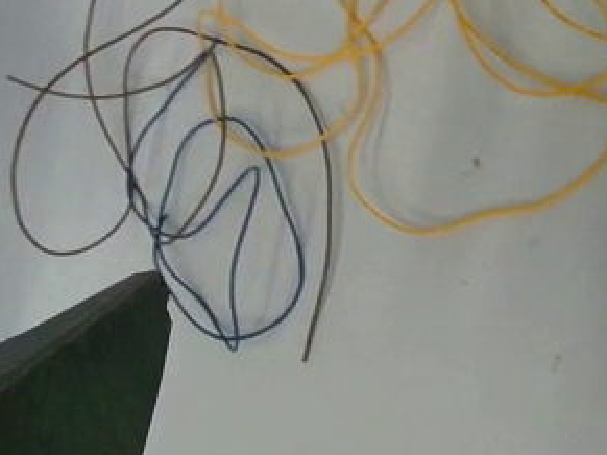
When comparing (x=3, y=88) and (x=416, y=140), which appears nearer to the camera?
(x=416, y=140)

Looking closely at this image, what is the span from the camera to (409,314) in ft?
1.088

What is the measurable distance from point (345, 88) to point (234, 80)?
0.067 m

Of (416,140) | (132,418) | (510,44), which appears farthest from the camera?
(416,140)

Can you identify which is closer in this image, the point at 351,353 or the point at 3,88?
the point at 351,353

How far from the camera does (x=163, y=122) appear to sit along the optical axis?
0.428 meters

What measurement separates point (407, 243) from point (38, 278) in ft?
0.837

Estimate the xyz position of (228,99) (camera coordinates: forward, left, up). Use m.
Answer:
(0.399, 0.035, 0.062)

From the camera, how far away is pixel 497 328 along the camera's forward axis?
306mm

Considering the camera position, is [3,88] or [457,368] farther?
[3,88]

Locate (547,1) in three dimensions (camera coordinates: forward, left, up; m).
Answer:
(0.293, -0.091, 0.084)

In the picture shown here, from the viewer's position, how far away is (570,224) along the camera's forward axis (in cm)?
28.7

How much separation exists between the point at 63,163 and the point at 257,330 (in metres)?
0.172

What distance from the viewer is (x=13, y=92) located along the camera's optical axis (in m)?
0.517

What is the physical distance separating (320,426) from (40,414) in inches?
10.53

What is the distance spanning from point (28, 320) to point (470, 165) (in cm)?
30.4

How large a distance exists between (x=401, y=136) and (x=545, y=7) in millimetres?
78

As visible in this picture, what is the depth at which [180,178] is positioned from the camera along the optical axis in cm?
42.0

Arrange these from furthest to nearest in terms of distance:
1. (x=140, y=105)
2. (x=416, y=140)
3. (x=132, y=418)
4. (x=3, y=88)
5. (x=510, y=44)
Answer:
(x=3, y=88) > (x=140, y=105) > (x=416, y=140) > (x=510, y=44) > (x=132, y=418)

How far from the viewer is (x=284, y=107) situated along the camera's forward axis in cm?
37.6

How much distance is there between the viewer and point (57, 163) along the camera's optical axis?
1.593 feet

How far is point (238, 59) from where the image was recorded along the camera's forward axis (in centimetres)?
39.5

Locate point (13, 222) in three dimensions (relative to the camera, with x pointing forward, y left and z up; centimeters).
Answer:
(51.4, 17.2, 0.4)
